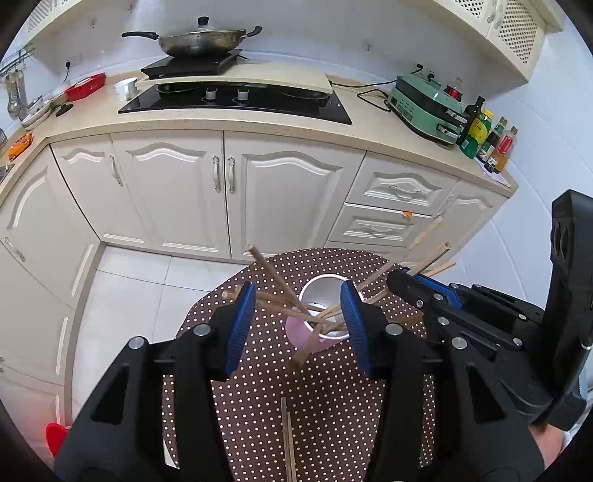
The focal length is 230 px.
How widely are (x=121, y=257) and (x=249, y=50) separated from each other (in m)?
1.229

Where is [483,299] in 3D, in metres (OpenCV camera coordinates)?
(0.131, 0.050, 0.117)

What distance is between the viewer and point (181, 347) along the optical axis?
0.062 metres

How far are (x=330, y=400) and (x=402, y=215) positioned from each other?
727 millimetres

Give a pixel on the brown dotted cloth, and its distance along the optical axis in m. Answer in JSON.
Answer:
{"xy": [259, 389], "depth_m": 0.248}

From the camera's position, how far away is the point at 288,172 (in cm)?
65.9

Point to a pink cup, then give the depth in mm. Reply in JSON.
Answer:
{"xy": [305, 334], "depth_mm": 245}

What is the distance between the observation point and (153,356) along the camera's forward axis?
0.198ft

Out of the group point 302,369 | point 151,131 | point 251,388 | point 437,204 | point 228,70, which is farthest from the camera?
point 437,204

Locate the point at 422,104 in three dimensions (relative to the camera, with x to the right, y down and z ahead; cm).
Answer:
(43.5, -43.8, 62.5)

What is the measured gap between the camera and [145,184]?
2.152 ft

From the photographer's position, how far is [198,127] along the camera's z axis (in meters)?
0.518

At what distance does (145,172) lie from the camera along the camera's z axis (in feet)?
2.036

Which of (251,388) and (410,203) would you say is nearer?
(251,388)

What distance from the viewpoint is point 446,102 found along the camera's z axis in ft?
1.901

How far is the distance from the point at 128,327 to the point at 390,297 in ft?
3.576

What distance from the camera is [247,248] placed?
0.979 m

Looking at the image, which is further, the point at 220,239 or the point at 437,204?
the point at 220,239

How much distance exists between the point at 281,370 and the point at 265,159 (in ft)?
1.736
